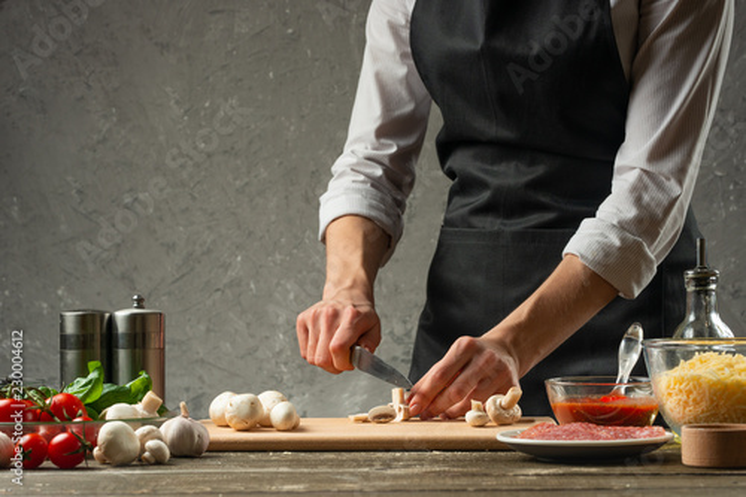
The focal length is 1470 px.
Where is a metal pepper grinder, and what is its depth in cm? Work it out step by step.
Position in the image: (139, 345)
Edges: (133, 297), (158, 396)
Size in the image = sqrt((158 - 133)^2 + (396 - 297)^2) = 102 px
Actual size ≈ 12.0 cm
Depth = focal length * actual size / size in the image = 1470 * 12.0 / 102 = 172.9 cm
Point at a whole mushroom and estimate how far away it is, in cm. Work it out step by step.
Position in the image: (117, 444)
Edges: (111, 421), (123, 464)
Size in the image = sqrt((123 - 111)^2 + (464 - 421)^2) = 45 px
Actual size ≈ 4.3 cm
Depth = focal length * actual size / size in the image = 1470 * 4.3 / 45 = 140.5 cm
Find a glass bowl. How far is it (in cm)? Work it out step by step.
Position in the image: (602, 400)
Edges: (546, 393), (657, 405)
Size in the image = sqrt((657 - 546)^2 + (405 - 393)^2) = 112 px
Actual size ≈ 11.7 cm
Depth = focal length * actual size / size in the image = 1470 * 11.7 / 112 = 153.6 cm
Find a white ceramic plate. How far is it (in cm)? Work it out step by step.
Position in the image: (582, 447)
Edges: (497, 439), (672, 439)
Size in the image = 672 - 497 = 175 px
Actual size ≈ 16.3 cm
Depth = focal length * actual size / size in the image = 1470 * 16.3 / 175 = 136.9 cm
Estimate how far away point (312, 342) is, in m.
1.87
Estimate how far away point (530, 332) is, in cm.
174.9
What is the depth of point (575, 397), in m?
1.57
